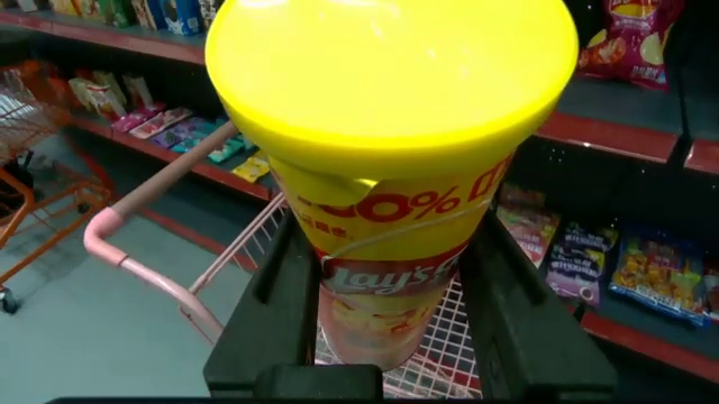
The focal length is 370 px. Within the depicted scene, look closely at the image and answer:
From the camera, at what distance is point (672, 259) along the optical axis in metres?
0.79

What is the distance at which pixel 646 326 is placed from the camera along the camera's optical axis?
0.72m

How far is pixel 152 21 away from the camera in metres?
1.07

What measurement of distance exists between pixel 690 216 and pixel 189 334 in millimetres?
1540

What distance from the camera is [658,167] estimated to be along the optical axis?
2.580 feet

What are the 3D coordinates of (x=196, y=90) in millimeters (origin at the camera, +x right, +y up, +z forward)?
(-660, 475, 1459)

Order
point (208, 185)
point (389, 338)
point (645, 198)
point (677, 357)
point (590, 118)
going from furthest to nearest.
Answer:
1. point (208, 185)
2. point (645, 198)
3. point (677, 357)
4. point (590, 118)
5. point (389, 338)

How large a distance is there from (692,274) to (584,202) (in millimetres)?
255

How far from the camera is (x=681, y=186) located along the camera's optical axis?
2.594 ft

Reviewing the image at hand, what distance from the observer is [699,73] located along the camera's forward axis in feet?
2.15

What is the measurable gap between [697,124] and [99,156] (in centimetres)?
267.1

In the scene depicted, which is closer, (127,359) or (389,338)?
(389,338)

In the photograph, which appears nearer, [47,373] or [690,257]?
[690,257]

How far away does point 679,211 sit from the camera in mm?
824

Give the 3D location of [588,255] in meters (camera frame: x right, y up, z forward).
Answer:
(0.529, -0.109, 0.842)

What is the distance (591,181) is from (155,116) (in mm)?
1578

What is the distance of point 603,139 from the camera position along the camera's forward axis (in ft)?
1.75
